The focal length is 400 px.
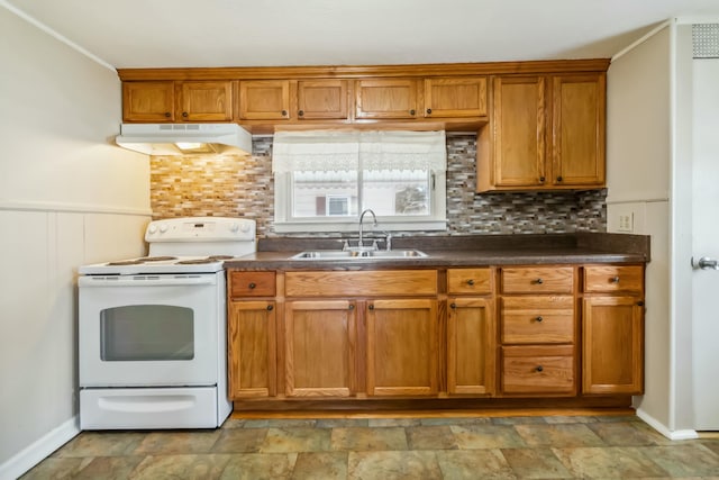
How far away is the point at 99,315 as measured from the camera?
7.19 ft

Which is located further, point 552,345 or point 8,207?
point 552,345

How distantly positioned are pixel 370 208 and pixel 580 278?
1.44 m

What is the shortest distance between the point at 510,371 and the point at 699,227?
48.6 inches

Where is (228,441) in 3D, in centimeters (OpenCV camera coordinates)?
(-69, 106, 213)

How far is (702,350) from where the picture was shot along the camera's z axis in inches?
84.0

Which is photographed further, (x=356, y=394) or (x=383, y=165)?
(x=383, y=165)

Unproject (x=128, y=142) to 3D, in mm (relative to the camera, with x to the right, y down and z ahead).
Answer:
(-1396, -591, 2449)

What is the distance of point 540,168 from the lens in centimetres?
261

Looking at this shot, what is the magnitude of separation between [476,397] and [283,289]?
1.28 metres

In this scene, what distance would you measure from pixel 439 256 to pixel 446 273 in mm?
113

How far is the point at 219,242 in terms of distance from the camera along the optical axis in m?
2.83

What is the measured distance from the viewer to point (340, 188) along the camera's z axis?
3004 millimetres

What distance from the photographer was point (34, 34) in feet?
6.51

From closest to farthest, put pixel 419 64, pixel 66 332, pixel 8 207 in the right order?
pixel 8 207 < pixel 66 332 < pixel 419 64

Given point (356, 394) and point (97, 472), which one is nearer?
point (97, 472)

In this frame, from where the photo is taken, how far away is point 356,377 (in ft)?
7.67

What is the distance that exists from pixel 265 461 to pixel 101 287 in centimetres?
126

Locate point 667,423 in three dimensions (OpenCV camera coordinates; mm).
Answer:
(1633, 970, 2145)

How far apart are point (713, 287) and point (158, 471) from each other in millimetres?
2916

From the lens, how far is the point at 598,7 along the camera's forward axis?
1.95 metres

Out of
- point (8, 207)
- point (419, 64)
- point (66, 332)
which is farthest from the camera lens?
point (419, 64)

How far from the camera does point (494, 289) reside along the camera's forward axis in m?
2.34
